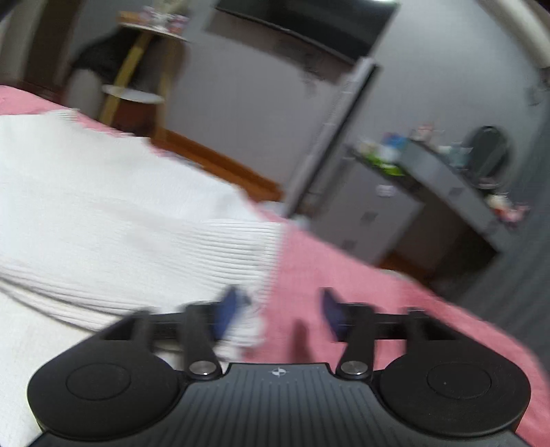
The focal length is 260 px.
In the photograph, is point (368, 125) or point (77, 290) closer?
point (77, 290)

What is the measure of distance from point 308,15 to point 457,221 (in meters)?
1.729

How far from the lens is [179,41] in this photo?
1.233 m

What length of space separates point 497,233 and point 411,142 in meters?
0.800

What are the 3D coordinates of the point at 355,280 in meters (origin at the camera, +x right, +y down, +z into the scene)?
(0.082, 0.053, 0.264)

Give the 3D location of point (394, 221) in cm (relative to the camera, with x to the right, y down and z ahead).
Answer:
(58.3, -5.1, 121.6)

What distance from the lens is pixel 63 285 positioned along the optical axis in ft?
0.325

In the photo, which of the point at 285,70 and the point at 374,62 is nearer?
the point at 374,62

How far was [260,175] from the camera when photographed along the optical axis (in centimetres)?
168.3

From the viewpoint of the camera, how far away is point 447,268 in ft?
5.717

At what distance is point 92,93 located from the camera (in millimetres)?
1128

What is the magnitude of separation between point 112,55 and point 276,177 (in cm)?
142.2

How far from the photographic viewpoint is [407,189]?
1.130m

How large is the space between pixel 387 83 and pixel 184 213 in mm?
1497

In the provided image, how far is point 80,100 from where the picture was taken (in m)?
1.111

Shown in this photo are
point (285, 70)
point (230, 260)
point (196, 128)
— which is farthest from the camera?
point (196, 128)

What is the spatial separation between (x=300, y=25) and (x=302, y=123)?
635mm

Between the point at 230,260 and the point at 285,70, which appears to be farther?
the point at 285,70

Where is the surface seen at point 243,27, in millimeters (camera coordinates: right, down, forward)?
(-230, -1268, 1212)

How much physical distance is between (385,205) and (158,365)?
1.261 metres

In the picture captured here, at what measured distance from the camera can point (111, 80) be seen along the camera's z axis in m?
1.152

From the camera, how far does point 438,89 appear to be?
45.69 inches

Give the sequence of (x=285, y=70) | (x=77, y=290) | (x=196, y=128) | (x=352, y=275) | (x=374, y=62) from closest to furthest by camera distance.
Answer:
(x=77, y=290) < (x=352, y=275) < (x=374, y=62) < (x=285, y=70) < (x=196, y=128)
